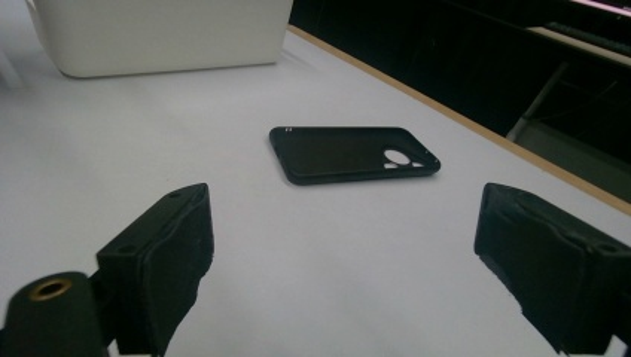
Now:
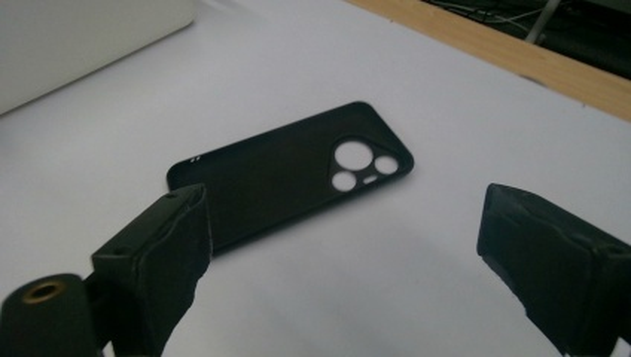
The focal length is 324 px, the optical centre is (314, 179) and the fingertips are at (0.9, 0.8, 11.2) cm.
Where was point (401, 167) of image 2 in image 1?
[430, 166]
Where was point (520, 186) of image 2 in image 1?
[515, 186]
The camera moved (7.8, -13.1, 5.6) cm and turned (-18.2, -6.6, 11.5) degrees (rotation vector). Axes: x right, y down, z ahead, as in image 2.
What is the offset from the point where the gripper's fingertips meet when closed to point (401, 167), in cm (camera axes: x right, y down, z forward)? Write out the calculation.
Same point in image 1: (430, 166)
Lens distortion: small
Without the rotation = (430, 166) rotated by (18.2, 6.6, -11.5) degrees = (469, 24)
Disparity in y = 24 − 167 = -143 px
Pixels from centre = 24 − 179 = -155 px
Depth = (focal length × move down − pixels from centre × move ahead) / disparity = (324 × (-13.1) − (-155) × 5.6) / (-143) = (-4244.4 − (-868)) / (-143) = -3376.4 / (-143) = 23.6 cm
Right of the camera = (x − centre x) × depth / focal length = (401 − 314) × 23.6 / 324 = 6.3 cm
Down from the camera = (y − centre y) × depth / focal length = (167 − 179) × 23.6 / 324 = -0.9 cm
From the fingertips = (right, down, depth) − fingertips = (6.3, -0.9, 23.6) − (0.9, 0.8, 11.2) = (5.4, -1.7, 12.4) cm
Would the fingertips close on that exact spot? no
